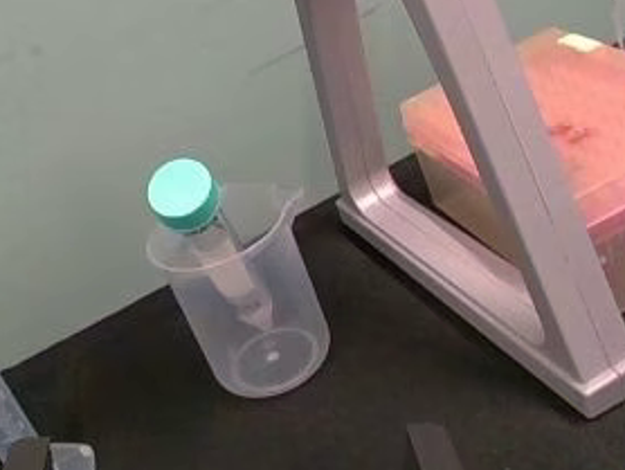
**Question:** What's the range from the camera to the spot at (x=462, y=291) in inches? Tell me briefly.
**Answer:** Maybe 13.4 in.

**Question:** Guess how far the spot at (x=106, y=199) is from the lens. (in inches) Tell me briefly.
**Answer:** The camera is 27.4 in from the spot at (x=106, y=199).

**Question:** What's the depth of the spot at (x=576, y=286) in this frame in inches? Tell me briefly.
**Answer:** 10.7 in from the camera.

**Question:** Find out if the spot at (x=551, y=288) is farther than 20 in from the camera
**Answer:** no

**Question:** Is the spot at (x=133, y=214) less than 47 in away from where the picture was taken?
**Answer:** yes

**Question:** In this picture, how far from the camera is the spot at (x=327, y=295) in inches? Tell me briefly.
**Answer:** Roughly 15.1 in from the viewpoint.

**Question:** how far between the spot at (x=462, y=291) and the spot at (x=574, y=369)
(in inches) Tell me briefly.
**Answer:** That's roughly 2.5 in.

